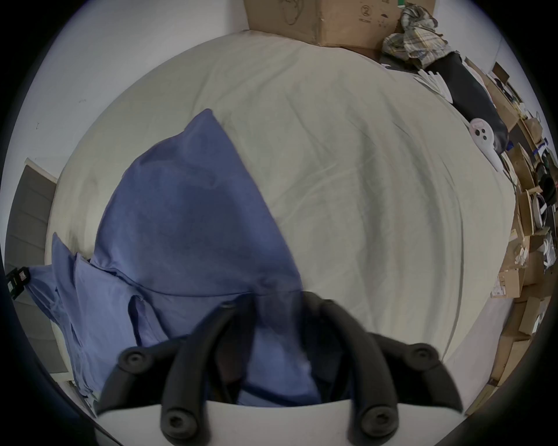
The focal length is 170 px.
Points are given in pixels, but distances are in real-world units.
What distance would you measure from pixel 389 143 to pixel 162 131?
0.941 ft

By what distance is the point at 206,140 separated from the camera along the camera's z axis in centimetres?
19.2

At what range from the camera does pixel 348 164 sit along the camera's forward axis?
0.14 metres

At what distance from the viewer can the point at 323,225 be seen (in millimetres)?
121

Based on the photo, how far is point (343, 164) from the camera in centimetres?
13.5

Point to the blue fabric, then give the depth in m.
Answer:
[187, 211], 0.175 m

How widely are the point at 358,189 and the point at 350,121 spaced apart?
0.290ft

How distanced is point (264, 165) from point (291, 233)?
0.06 m

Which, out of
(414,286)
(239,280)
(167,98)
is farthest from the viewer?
(167,98)

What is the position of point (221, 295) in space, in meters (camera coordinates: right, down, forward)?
(-0.061, 0.076, 0.156)

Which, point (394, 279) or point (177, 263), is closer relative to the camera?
point (394, 279)

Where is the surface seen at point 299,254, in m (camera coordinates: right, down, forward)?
(0.015, 0.022, 0.117)

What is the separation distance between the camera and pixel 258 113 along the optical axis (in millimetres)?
159

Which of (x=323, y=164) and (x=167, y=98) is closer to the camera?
(x=323, y=164)

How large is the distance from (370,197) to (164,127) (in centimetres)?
27.0

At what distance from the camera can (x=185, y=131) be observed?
0.20 metres

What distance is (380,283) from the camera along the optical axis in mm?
108

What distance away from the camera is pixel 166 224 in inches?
6.82
